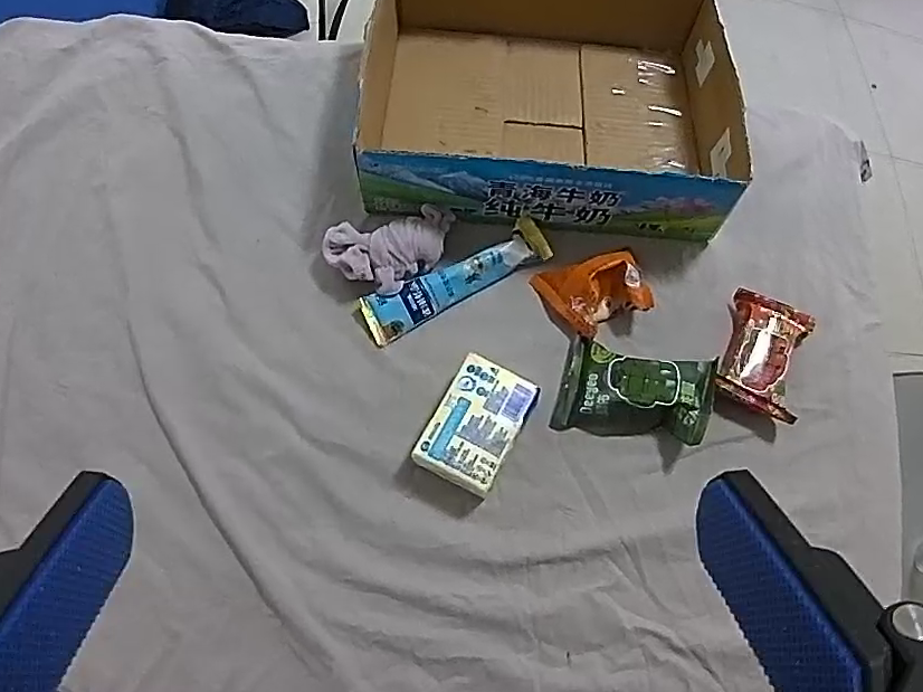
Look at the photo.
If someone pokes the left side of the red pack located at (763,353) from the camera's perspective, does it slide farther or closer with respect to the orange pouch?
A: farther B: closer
A
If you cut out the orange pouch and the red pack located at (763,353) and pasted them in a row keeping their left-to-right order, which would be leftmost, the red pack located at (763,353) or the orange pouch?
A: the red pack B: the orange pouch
B
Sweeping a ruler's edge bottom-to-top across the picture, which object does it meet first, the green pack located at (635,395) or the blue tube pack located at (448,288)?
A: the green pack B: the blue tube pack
A
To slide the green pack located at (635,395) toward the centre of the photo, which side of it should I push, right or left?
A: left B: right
B
